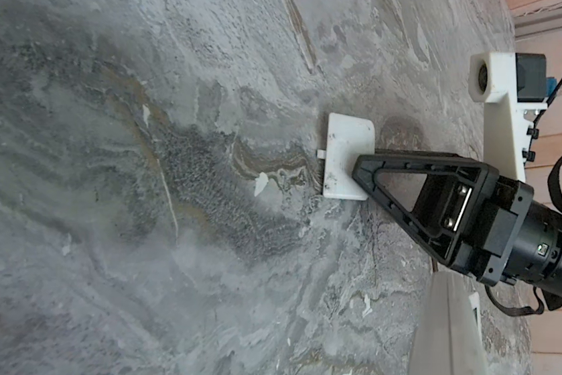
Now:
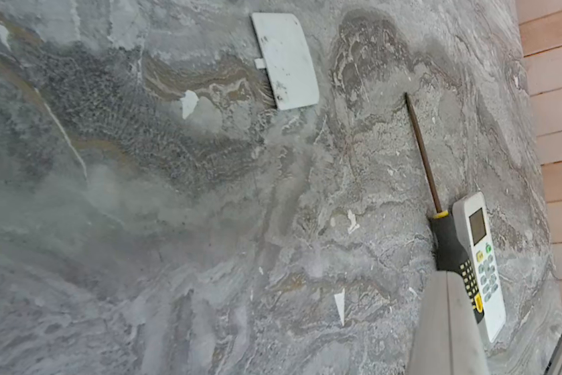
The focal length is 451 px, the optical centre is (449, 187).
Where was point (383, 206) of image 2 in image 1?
[393, 295]
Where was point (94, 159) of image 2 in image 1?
[185, 223]
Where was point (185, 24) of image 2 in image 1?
[269, 117]
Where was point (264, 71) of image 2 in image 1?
[322, 162]
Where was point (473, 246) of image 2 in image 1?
hidden
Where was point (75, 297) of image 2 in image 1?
[146, 344]
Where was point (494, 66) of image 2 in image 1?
hidden
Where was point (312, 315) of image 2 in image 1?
out of view
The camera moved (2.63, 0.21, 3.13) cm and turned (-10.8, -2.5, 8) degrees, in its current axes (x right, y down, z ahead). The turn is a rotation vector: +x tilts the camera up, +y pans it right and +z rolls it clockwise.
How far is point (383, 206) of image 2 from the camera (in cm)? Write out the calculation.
Same point in image 1: (393, 295)
Lens distortion: small, but non-square pixels can throw off triangulation
Estimated depth ≈ 32.2 cm
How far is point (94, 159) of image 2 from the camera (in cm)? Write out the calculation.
Same point in image 1: (185, 223)
Lens distortion: small
With the camera's turn undone = (185, 223) rotated by (10.8, 2.5, -8) degrees = (213, 172)
Disparity in x = 213 - 94 = 119 px
Pixels from centre = 213 - 449 = -236 px
Depth = (focal length * move right - pixels from centre * move ahead) / disparity = (451 * 2.63 - (-236) * 3.13) / 119 = (1186.13 - (-738.68)) / 119 = 1924.81 / 119 = 16.2 cm
